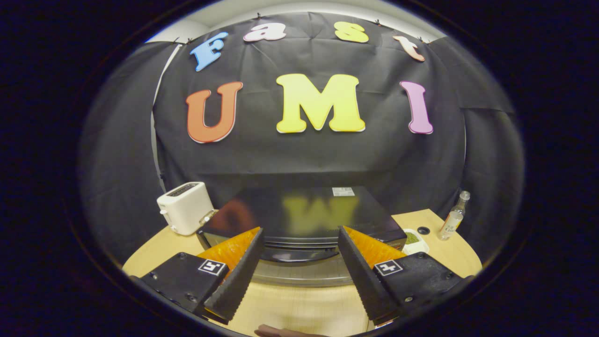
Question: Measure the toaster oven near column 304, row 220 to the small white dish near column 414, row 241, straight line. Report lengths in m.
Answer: 0.384 meters

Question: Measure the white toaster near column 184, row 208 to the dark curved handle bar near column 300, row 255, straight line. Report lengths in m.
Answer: 0.452 meters

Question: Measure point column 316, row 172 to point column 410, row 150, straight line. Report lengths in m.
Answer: 0.444 meters

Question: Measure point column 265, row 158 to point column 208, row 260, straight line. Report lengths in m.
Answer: 0.545 meters

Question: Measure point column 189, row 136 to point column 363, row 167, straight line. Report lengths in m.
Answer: 0.817 meters

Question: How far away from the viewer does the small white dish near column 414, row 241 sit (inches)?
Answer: 12.4 inches

